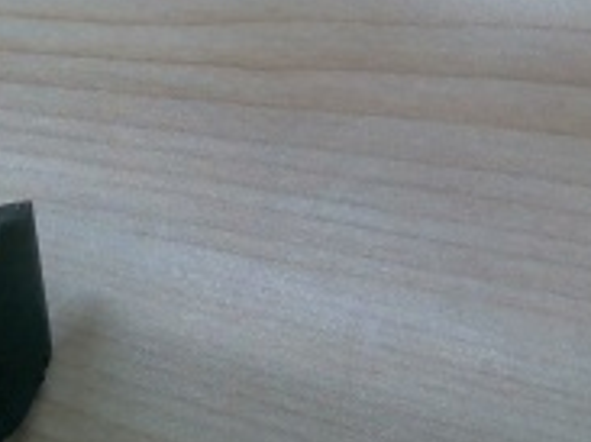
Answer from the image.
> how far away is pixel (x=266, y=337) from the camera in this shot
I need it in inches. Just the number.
3.9
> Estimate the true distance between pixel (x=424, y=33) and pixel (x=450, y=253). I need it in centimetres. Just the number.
4.0
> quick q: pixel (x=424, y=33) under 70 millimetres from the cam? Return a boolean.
False
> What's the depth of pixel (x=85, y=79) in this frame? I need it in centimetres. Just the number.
11.9
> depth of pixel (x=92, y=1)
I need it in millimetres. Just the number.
125
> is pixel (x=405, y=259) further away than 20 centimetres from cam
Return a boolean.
False
